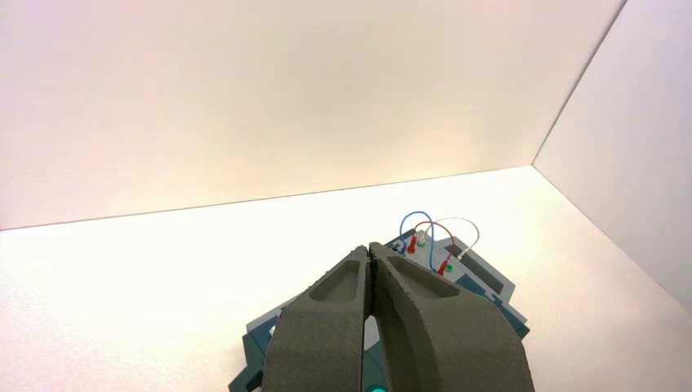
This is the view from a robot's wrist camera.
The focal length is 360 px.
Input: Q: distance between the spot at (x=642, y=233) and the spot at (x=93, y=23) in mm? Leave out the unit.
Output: 958
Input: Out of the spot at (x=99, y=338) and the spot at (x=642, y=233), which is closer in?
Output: spot at (x=99, y=338)
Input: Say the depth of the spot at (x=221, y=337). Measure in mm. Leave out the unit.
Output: 493
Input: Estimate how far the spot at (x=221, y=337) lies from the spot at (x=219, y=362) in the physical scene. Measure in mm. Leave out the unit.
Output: 34
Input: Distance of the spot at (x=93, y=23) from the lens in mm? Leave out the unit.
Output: 410
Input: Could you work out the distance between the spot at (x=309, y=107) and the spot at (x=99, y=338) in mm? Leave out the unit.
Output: 447
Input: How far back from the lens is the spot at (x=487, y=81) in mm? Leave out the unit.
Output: 672
